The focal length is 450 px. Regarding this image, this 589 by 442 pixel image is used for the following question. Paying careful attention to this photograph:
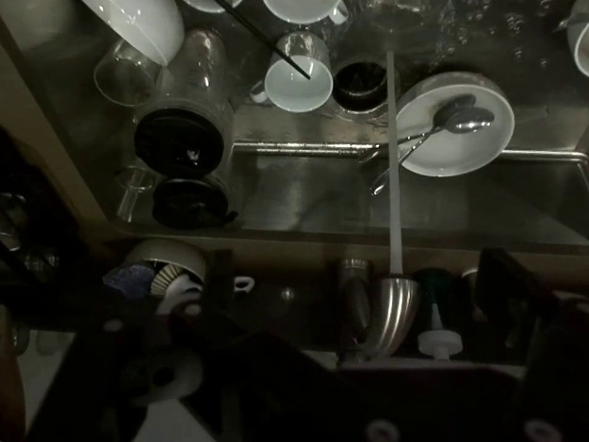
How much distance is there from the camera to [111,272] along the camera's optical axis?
650 millimetres

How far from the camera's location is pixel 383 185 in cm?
72.0

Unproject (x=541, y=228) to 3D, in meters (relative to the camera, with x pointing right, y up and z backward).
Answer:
(0.362, -0.011, -0.681)

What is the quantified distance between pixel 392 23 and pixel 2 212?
545 mm

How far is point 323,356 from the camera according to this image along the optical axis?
714mm

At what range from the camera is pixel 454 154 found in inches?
27.54

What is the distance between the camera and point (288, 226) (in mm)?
684

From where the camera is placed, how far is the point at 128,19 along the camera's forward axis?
497 millimetres

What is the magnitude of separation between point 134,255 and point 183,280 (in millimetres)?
82

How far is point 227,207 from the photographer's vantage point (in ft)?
1.98

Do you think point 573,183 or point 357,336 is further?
point 573,183

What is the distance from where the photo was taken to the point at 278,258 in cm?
71.0

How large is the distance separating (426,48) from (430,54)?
0.01m

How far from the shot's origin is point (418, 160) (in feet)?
2.33

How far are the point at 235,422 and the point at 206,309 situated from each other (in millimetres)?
29

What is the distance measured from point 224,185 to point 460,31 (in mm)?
359

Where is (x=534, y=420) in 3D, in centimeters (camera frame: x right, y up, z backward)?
(3.8, -3.1, -7.3)

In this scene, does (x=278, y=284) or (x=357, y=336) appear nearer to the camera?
(x=357, y=336)

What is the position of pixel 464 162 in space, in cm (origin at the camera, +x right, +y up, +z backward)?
(25.6, 8.8, -69.5)

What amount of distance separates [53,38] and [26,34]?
0.05 meters

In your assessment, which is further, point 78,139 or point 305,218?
point 305,218
